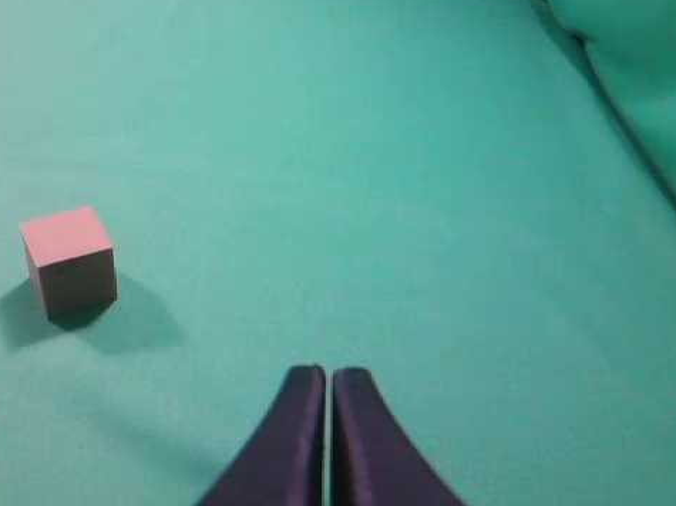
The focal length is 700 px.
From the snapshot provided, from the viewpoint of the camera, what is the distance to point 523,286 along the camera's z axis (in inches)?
13.27

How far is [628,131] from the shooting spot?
0.455m

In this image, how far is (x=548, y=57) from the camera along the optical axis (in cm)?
53.3

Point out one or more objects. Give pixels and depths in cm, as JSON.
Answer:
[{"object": "cube block", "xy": [67, 259], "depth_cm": 27.8}]

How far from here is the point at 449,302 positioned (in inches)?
12.77

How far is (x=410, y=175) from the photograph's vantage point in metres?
0.398

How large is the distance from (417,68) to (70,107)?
24.0 cm

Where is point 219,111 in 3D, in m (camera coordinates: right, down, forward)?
(-0.074, -0.089, 0.433)

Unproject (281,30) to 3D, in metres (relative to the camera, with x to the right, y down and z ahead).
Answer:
(-0.044, -0.173, 0.531)

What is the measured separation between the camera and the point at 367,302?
1.048 feet

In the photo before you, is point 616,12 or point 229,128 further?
point 616,12

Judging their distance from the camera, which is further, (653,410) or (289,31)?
(289,31)

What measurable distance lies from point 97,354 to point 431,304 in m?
0.146

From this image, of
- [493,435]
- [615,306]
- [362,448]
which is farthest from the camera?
[615,306]

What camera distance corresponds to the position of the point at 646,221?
15.11 inches

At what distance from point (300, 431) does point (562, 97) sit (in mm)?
444

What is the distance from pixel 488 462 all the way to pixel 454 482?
16mm

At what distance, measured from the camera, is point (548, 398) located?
28.8cm
